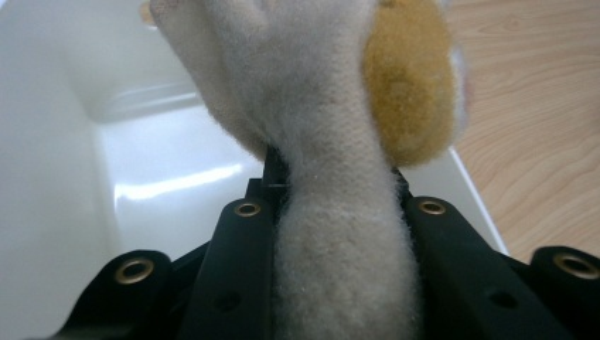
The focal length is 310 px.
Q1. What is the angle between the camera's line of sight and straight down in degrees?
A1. 25

